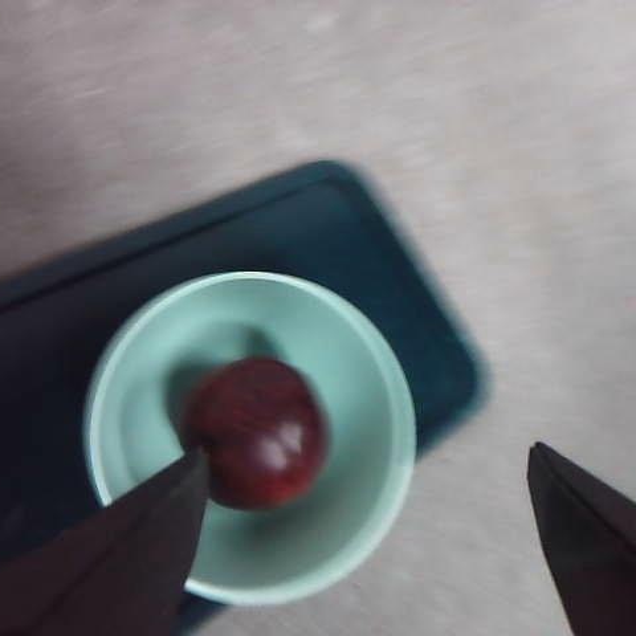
- In which horizontal direction in the image should the gripper be moved to increase its clearance from the red apple?
- Right.
- Toward the bowl at pixel (365, 469): must the red apple shift left or right in the frame?
- Right.
- Would going 4.1 cm forward leave the gripper's fingertips short of the red apple? Answer yes or no.
- Yes.
